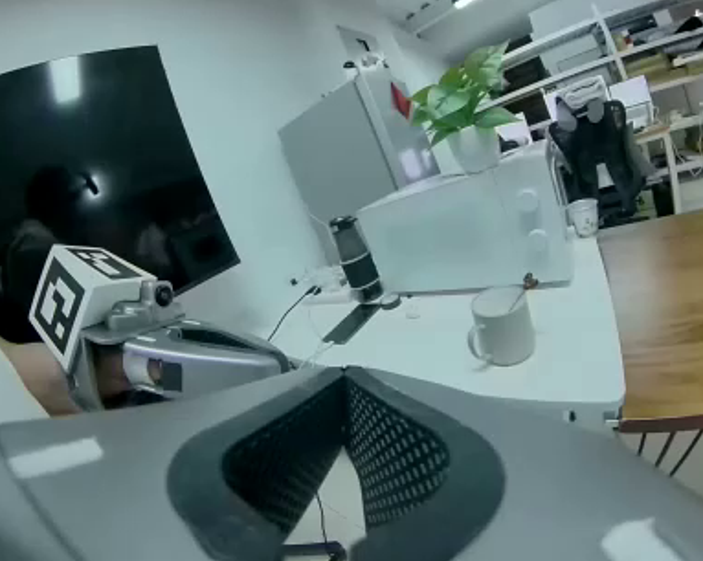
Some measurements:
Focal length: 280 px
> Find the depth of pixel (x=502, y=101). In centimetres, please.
281.0 centimetres.
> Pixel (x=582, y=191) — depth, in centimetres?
155.7 centimetres.
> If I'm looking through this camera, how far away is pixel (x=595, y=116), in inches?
45.1 inches.
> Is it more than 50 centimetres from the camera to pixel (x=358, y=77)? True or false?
True.
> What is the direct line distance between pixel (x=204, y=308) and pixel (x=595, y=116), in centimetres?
228.9 centimetres.
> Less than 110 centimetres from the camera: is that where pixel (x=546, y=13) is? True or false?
False.
